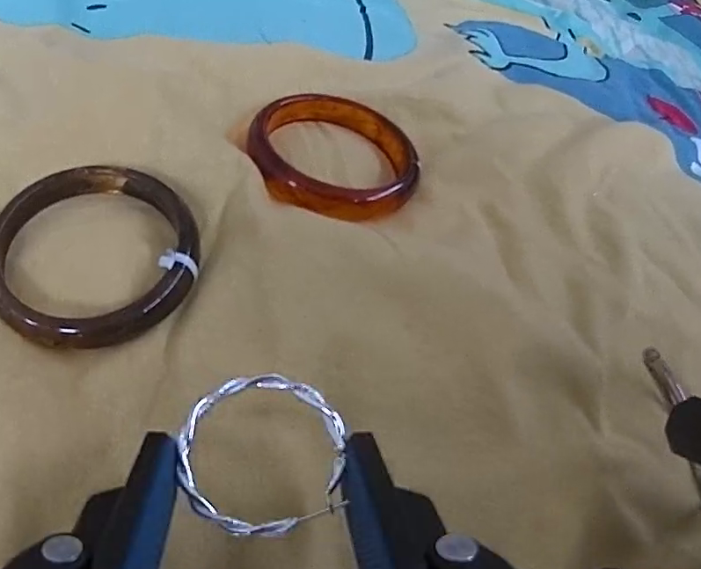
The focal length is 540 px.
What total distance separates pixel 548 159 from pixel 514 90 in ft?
0.236

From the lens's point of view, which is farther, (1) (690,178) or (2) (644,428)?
(1) (690,178)

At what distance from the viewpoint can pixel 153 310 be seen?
0.512 feet

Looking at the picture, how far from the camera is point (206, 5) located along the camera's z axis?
0.304 m

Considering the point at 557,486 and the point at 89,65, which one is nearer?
the point at 557,486

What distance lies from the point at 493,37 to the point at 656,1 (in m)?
0.625

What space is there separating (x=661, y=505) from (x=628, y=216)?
0.543 feet

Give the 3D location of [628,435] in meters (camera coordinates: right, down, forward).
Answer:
(0.109, 0.056, 0.183)

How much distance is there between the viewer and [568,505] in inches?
6.13

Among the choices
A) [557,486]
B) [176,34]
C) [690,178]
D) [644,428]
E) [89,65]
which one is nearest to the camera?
[557,486]

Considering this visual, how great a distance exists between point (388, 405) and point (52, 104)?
0.621ft

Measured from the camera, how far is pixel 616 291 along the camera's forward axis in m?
0.235

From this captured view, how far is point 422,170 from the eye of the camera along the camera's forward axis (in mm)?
245

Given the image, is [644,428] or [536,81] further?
[536,81]

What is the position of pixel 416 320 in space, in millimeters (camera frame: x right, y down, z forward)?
(23, 12, 186)

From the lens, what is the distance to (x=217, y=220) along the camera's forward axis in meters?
0.188

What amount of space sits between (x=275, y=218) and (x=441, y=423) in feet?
0.306

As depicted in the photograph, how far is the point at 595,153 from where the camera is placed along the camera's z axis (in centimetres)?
30.6

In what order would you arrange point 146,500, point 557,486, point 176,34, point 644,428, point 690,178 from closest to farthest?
1. point 146,500
2. point 557,486
3. point 644,428
4. point 176,34
5. point 690,178

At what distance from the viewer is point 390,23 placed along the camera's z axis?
354 millimetres

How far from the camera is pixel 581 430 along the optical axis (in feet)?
0.582

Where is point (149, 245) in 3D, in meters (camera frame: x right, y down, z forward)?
(-0.068, -0.014, 0.174)

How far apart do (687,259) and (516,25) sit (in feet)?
0.900
